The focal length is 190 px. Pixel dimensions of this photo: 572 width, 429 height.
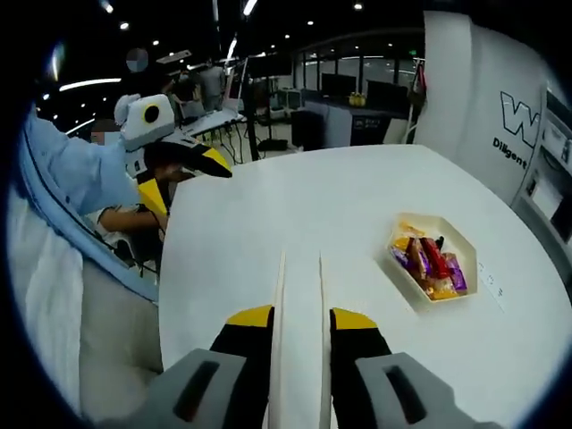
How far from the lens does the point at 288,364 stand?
0.185m

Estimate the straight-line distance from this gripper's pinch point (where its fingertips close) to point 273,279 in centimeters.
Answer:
16.2

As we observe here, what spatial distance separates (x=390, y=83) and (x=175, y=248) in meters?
3.731

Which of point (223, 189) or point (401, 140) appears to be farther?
point (401, 140)

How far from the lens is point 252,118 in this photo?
30.96 inches

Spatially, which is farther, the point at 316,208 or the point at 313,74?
the point at 313,74

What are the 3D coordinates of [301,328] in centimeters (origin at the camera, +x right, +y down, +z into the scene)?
(0.7, 13.9, 22.2)

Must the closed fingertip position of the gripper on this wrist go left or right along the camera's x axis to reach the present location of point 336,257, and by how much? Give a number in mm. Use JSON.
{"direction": "right", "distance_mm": 56}

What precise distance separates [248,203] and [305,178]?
0.172m

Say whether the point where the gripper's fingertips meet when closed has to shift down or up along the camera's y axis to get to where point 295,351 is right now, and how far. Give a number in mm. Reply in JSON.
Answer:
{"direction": "down", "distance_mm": 106}

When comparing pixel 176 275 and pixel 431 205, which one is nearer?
pixel 176 275

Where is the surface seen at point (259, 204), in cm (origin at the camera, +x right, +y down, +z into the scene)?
(-8.3, -4.3, 42.4)

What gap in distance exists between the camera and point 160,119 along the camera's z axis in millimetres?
174

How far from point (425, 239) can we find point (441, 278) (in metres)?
0.079

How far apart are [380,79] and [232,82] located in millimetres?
3678

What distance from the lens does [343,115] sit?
6.335ft

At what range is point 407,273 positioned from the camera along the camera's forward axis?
0.238 metres

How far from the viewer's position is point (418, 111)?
179.1 centimetres

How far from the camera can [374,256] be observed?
30.7 cm

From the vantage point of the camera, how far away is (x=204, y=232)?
35.8 cm

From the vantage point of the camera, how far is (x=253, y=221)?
0.380 metres

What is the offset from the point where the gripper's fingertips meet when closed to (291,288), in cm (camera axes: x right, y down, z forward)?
(-1.8, 4.1, 14.1)

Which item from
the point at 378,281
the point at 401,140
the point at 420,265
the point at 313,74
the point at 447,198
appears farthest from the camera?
the point at 313,74

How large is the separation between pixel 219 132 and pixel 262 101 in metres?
1.299

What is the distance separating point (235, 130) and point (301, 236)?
423.8cm

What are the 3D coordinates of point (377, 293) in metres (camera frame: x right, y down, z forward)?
(0.123, 0.106, 0.254)

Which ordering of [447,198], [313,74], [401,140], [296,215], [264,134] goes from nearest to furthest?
1. [296,215]
2. [447,198]
3. [401,140]
4. [264,134]
5. [313,74]
